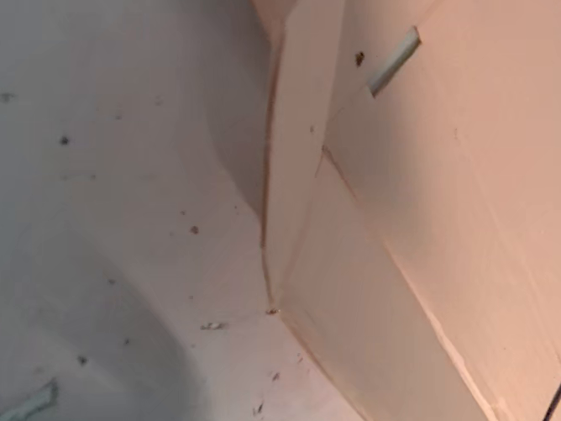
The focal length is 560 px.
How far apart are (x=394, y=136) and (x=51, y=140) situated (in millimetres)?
74

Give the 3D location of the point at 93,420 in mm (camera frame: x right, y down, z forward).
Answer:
(-31, 35, 107)

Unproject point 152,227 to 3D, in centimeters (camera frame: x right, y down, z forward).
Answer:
(-2.1, 0.3, 10.8)

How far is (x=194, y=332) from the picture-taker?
0.12 meters

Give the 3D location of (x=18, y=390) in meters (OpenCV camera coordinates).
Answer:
(-0.040, 0.027, 0.100)

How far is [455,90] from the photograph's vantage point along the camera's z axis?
14.8 centimetres

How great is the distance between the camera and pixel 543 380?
0.20 metres

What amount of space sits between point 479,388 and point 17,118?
14.6 centimetres

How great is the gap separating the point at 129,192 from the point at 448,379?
0.11 metres

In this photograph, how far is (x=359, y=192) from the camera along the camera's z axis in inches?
5.27

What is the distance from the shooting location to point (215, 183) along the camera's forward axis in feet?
0.37

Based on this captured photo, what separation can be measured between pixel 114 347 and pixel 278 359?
0.117ft

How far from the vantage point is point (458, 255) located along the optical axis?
158 mm

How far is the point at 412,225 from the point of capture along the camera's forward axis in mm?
146

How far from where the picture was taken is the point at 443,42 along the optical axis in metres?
0.14

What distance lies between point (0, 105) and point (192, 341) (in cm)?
5.0

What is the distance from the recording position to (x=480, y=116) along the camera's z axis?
155mm
